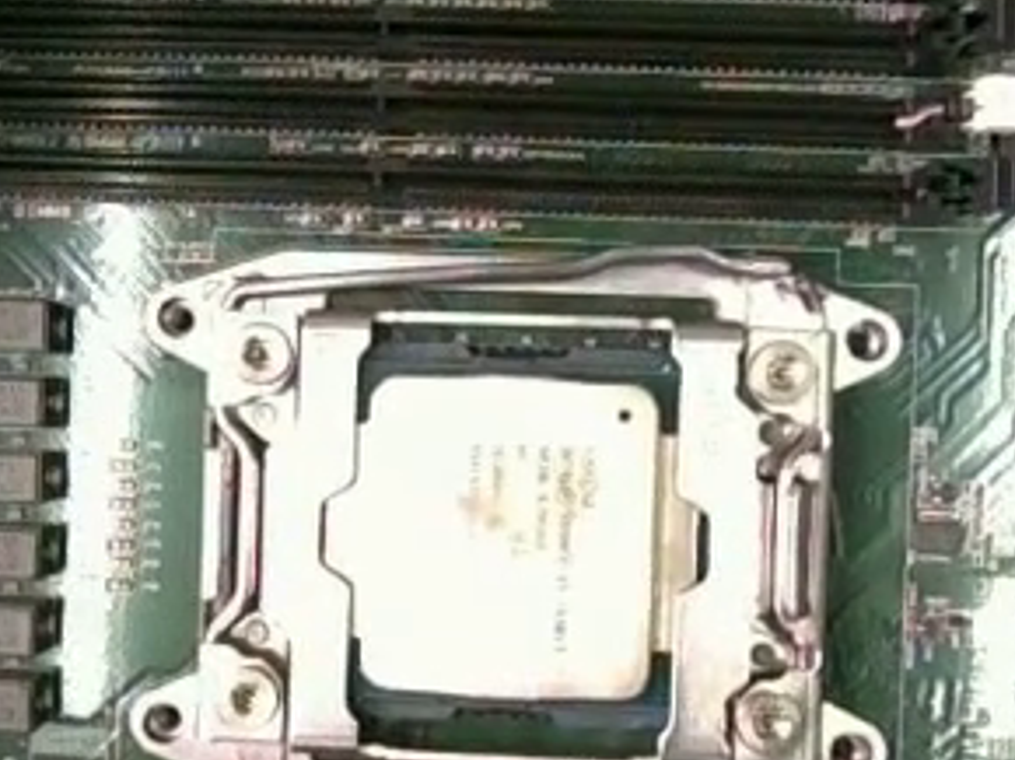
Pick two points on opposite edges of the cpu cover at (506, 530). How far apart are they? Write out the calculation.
Real size ≈ 8.2 cm
Endpoints: (212, 523), (828, 539)
Apparent size = √((828 - 212)² + (539 - 523)²) = 616 px
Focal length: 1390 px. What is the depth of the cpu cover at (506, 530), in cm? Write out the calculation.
Depth = focal length × real size / apparent size = 1390 × 8.2 / 616 = 18.5 cm
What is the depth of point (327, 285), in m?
0.189
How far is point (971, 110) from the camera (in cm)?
17.3
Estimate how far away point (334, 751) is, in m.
0.188
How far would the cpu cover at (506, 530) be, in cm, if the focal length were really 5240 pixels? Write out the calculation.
Depth = focal length × real size / apparent size = 5240 × 8.2 / 616 = 69.8 cm
